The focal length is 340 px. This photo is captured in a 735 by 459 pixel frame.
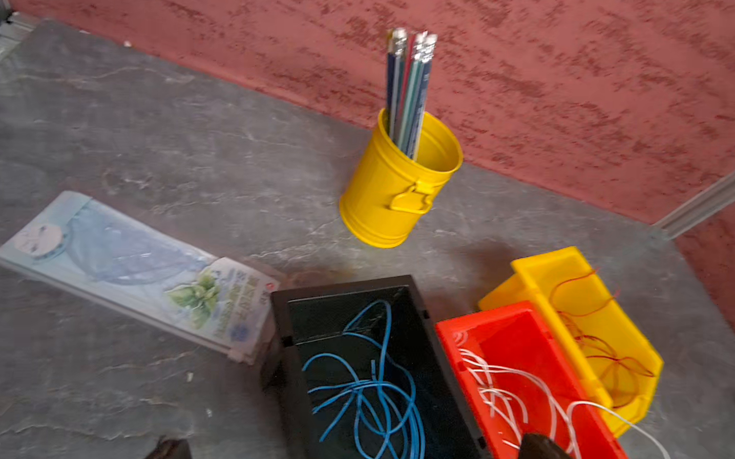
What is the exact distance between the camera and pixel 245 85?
1.665 feet

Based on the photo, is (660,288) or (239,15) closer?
(239,15)

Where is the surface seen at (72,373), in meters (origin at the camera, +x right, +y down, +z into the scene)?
(-0.199, 0.091, 0.218)

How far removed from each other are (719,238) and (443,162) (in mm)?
727

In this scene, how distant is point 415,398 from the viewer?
0.26m

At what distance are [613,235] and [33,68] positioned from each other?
87.2 cm

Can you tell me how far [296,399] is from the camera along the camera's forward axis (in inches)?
7.53

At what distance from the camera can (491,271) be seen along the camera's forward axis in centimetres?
45.8

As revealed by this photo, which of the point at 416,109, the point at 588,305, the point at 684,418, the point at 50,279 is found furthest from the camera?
the point at 684,418

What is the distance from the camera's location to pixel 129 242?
28.4cm

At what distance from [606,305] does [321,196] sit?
34.0cm

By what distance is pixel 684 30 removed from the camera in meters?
0.50

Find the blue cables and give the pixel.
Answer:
[377, 406]

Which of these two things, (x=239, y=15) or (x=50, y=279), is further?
(x=239, y=15)

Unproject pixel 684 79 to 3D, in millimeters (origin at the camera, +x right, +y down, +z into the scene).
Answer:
(475, -209, 556)

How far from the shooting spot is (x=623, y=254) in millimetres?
635

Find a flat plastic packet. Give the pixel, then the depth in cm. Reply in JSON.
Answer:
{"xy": [133, 267], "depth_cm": 27.3}

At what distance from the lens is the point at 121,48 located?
42.6cm

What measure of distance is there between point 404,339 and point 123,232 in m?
0.25
